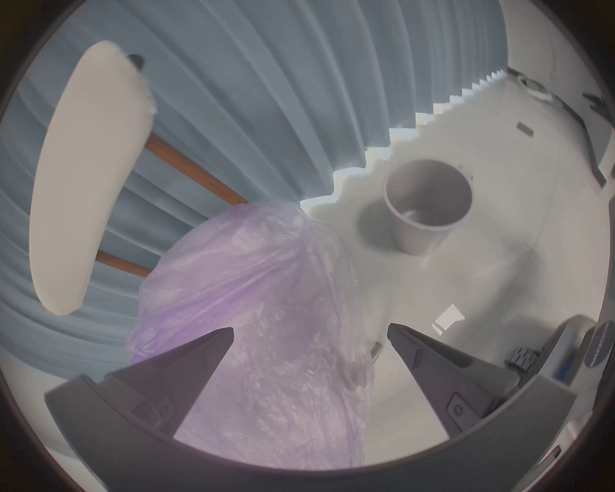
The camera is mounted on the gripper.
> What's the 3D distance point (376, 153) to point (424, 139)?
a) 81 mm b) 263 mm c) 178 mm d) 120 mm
b
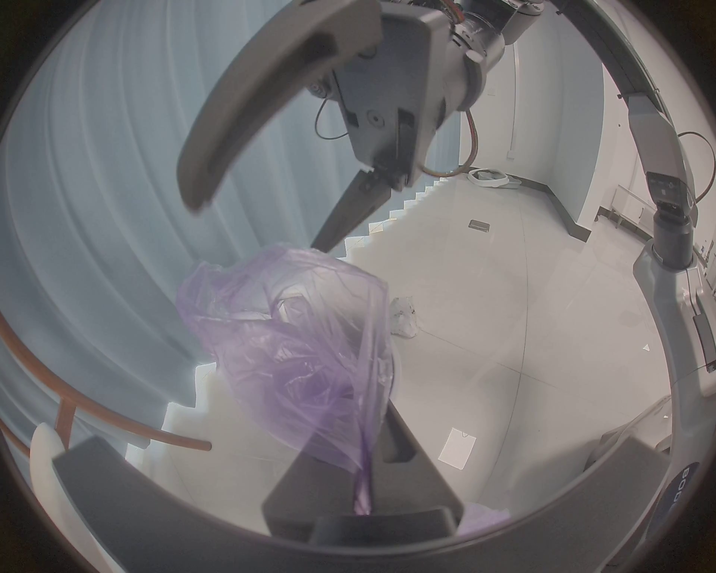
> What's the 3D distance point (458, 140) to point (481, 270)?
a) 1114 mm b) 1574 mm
b
